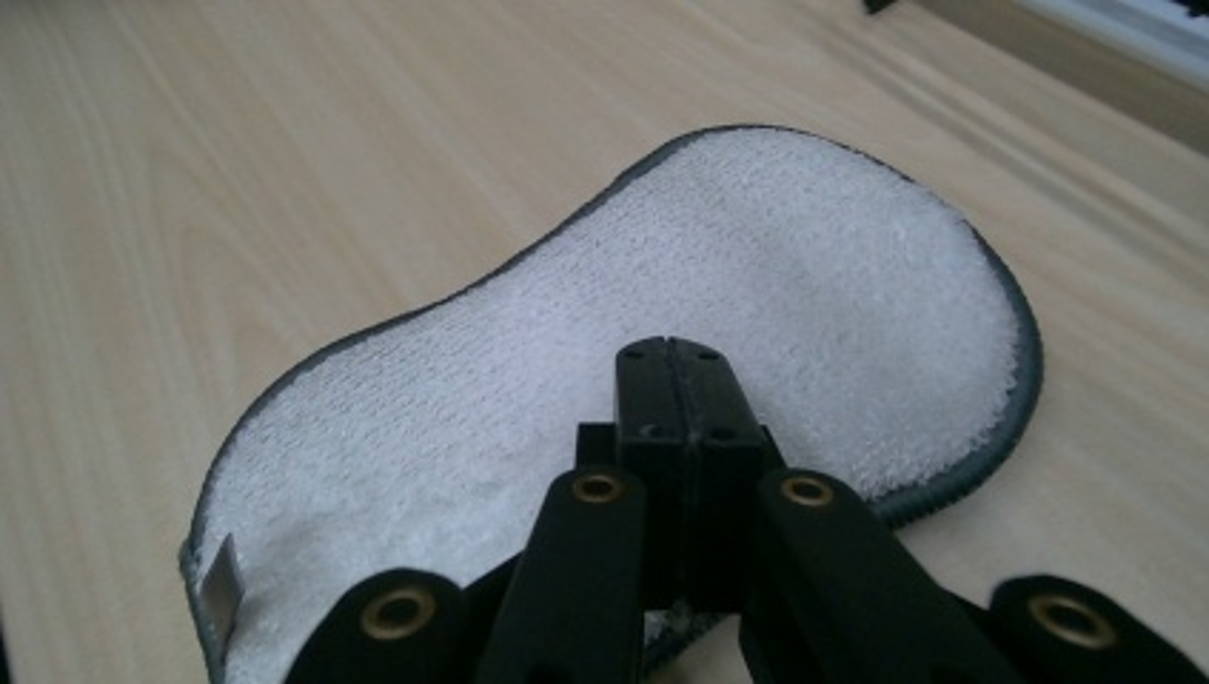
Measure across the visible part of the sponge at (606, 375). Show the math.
Real span ≈ 15.0 cm
Opposite edges: (210, 476), (1006, 275)
Apparent span = √((1006 − 210)² + (476 − 275)²) = 821 px
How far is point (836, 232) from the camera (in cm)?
12.8
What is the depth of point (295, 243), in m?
0.170
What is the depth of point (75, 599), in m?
0.132
